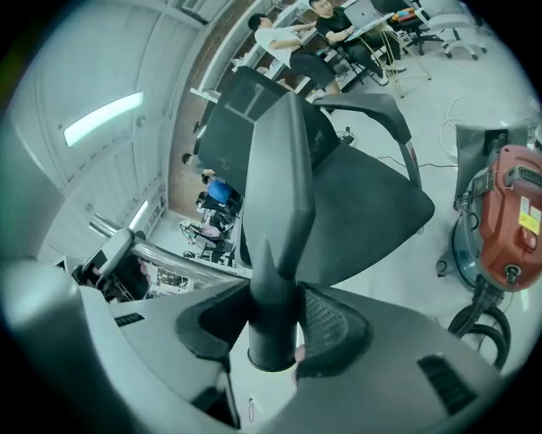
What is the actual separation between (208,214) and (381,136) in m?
4.276

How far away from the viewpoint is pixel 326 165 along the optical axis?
510mm

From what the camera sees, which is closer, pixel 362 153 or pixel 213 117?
pixel 362 153

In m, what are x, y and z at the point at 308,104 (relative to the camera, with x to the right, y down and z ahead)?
(0.116, -0.393, 0.344)

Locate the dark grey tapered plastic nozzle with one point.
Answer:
[284,194]

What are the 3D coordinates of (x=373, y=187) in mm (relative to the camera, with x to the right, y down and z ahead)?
(283, -92, 311)

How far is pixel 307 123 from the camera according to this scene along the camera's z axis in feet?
1.286

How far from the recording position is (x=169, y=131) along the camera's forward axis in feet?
7.224

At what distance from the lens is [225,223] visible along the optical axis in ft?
12.917

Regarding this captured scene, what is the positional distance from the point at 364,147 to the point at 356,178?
2.835ft

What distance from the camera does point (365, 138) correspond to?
893 millimetres

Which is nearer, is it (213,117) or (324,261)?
(324,261)

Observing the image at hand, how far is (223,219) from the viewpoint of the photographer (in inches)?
152.51

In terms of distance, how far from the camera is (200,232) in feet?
6.755

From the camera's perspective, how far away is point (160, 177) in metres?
3.259

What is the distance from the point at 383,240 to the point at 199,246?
2537 millimetres

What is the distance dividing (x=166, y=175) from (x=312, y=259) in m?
4.660

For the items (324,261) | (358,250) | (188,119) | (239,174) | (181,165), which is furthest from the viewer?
(181,165)
